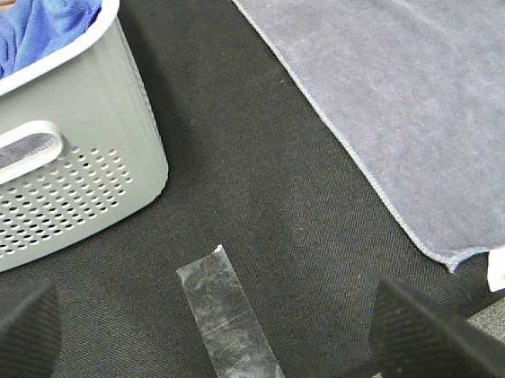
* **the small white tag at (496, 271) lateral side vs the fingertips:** Right.
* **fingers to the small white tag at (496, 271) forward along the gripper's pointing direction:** 8 inches.
